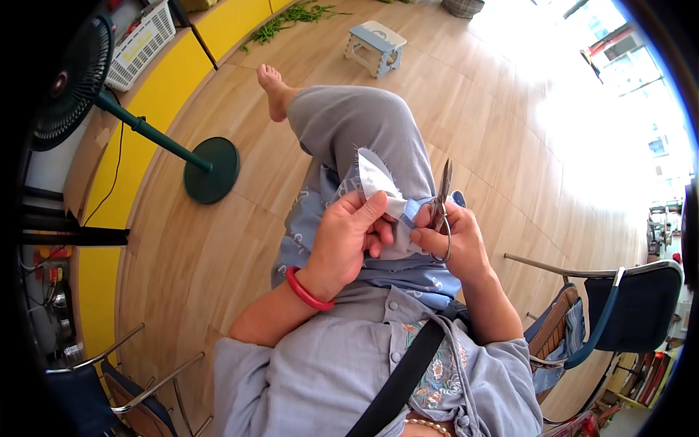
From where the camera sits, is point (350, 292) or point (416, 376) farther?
point (350, 292)

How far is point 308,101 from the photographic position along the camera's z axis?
1.063ft

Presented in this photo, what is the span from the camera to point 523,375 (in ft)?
0.624

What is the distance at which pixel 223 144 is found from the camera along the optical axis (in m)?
0.795

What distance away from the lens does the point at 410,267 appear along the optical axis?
31.8cm

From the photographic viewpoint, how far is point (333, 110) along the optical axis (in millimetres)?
285

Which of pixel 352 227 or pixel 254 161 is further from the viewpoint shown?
pixel 254 161

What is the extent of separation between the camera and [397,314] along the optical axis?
27.9cm

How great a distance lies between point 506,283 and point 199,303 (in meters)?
1.513

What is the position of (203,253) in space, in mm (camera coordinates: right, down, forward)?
(-686, 87, 795)

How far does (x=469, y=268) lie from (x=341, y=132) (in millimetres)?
242

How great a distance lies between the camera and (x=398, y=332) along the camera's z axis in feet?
0.778

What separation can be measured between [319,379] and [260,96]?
3.449 feet

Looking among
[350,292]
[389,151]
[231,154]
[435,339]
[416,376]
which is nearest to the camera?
[416,376]

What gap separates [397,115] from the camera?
0.844 ft

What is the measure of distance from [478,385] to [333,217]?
252mm

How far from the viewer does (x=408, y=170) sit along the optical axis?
290mm

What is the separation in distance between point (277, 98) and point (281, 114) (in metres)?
0.048

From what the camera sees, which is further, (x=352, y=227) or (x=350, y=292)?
(x=350, y=292)

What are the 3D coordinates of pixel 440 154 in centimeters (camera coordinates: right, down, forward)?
(36.6, -35.9, 93.1)

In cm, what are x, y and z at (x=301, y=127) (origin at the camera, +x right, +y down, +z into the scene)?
(-9.6, -17.5, 33.0)

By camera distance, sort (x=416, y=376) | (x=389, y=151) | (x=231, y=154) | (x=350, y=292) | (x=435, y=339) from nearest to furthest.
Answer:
(x=416, y=376) → (x=435, y=339) → (x=389, y=151) → (x=350, y=292) → (x=231, y=154)

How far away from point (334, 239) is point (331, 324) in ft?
0.340
